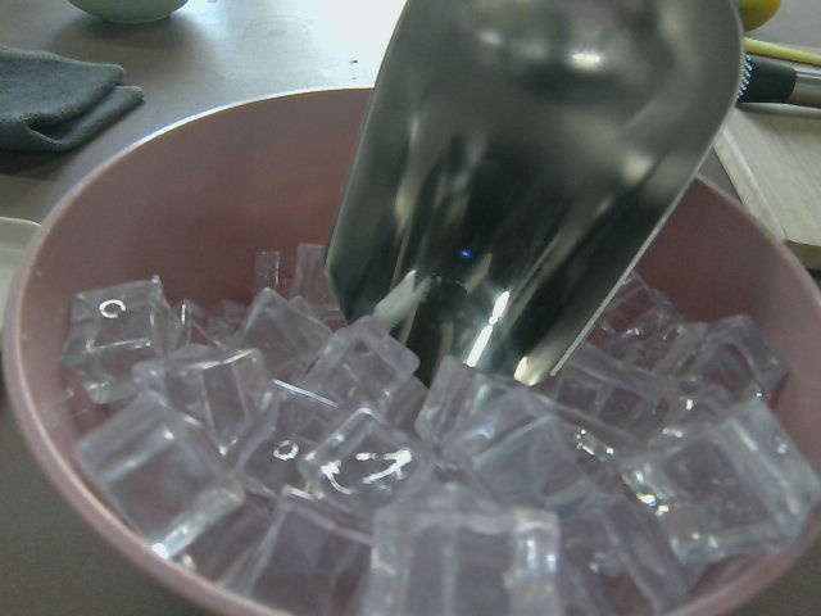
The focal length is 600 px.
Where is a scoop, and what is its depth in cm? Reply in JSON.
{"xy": [536, 134], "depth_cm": 15.9}
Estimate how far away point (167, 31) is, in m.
0.506
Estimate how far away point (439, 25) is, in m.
0.164
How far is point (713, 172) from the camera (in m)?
0.393
